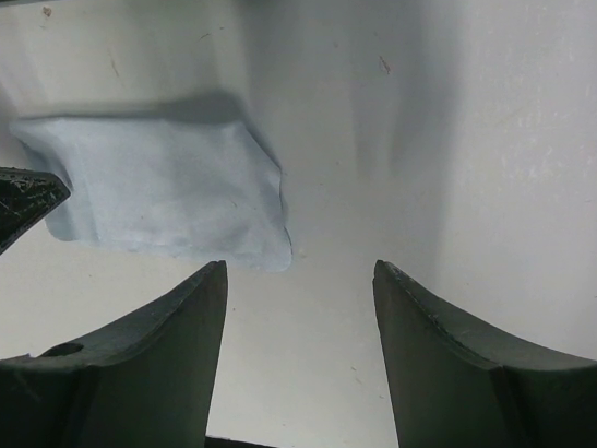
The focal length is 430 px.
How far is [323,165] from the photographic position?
17.1 cm

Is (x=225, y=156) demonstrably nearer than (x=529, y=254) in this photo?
No

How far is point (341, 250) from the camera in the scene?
185 mm

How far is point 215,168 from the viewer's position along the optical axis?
18.6cm

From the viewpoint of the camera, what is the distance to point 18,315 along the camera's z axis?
0.281 metres

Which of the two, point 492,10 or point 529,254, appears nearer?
point 492,10

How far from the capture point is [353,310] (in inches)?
7.71

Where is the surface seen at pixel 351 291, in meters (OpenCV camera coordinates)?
(0.024, 0.030, 0.191)

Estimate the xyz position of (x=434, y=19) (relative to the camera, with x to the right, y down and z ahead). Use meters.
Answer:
(0.045, -0.067, 0.138)

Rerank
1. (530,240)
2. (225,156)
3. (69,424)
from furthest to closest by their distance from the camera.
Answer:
1. (225,156)
2. (530,240)
3. (69,424)

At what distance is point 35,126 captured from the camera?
0.208 metres

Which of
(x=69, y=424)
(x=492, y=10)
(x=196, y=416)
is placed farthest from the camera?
(x=492, y=10)

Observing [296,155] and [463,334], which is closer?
[463,334]

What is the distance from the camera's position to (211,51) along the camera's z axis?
16.6 cm

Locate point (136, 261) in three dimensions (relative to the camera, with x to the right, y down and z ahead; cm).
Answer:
(-8.5, 2.0, 22.6)

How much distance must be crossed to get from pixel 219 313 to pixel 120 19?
0.125 meters

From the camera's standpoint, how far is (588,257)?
0.503ft

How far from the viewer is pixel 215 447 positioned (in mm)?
276

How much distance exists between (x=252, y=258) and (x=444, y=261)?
0.086 m

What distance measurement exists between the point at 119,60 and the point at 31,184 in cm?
7.0

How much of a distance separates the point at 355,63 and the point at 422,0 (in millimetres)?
29

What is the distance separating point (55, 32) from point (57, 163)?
6.2cm

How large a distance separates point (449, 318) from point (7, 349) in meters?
0.327
